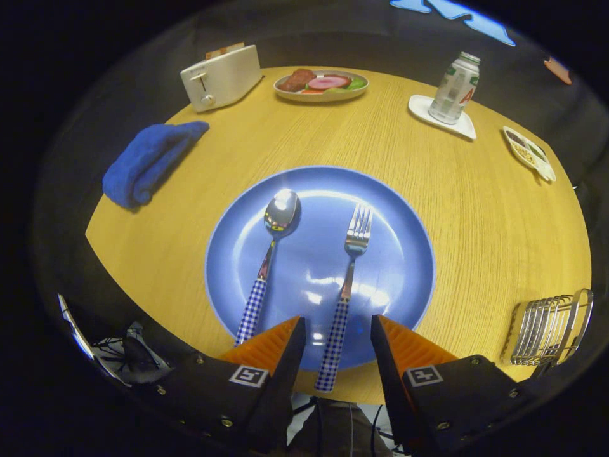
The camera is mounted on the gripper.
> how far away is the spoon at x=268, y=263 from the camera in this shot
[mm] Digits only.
181
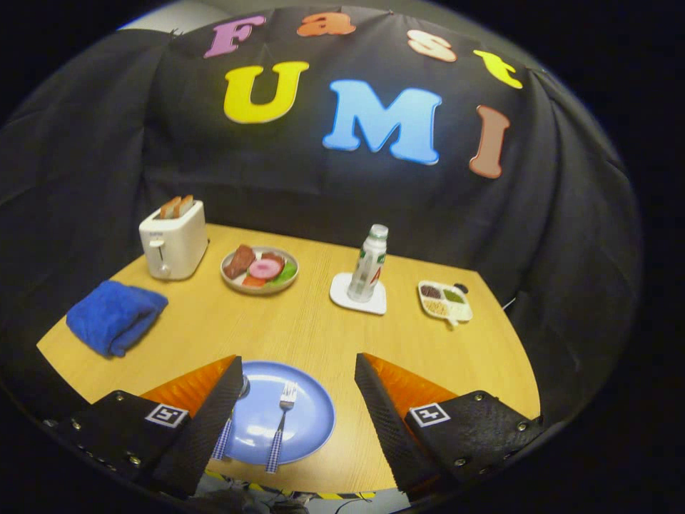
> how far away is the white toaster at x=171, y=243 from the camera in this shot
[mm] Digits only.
418
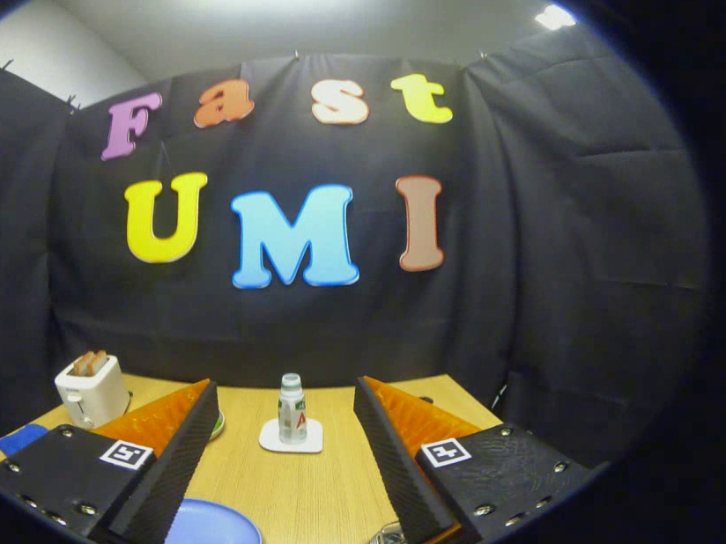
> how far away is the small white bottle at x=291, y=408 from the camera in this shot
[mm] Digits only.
482
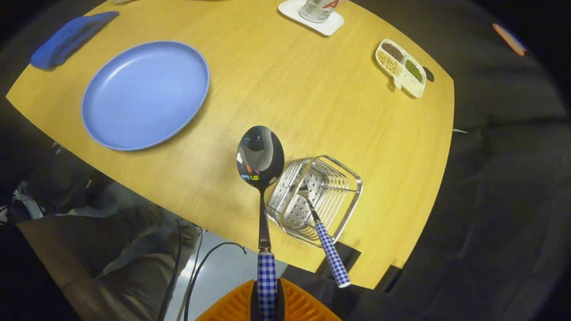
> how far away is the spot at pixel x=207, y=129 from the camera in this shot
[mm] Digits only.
307
